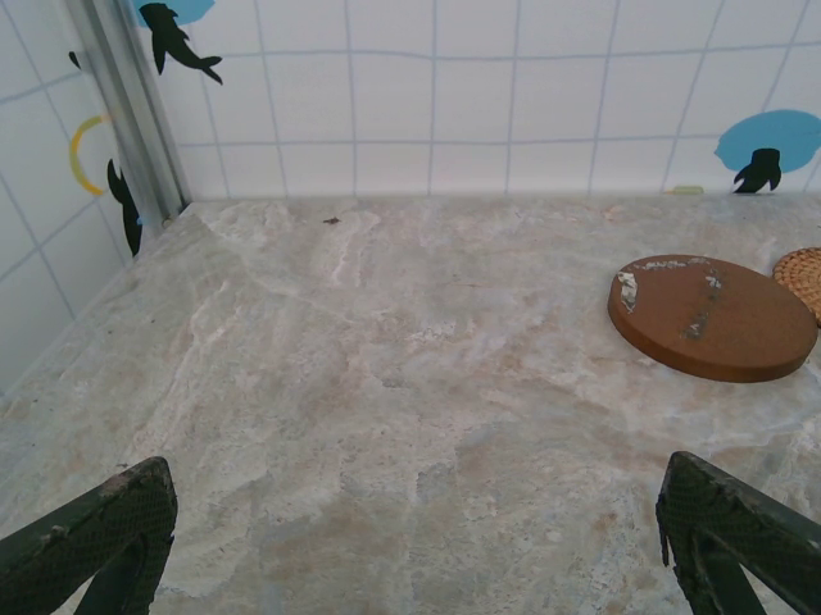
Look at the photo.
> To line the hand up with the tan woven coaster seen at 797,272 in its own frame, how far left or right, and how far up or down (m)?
0.251 meters right and 0.055 meters down
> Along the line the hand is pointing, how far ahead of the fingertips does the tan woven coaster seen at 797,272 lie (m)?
about 0.231 meters
